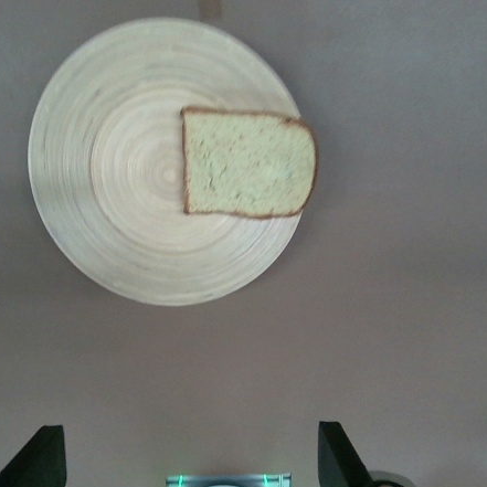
Judging by the image, how wide do you think the bread is?
[a] 14.1 centimetres
[b] 7.3 centimetres
[a] 14.1 centimetres
What depth does the camera see the bread at?
[a] 21.1 centimetres
[b] 44.9 centimetres
[b] 44.9 centimetres
Along the viewing direction, how far away is the plate?
[a] 24.1 centimetres
[b] 101.0 centimetres
[c] 49.3 centimetres
[c] 49.3 centimetres
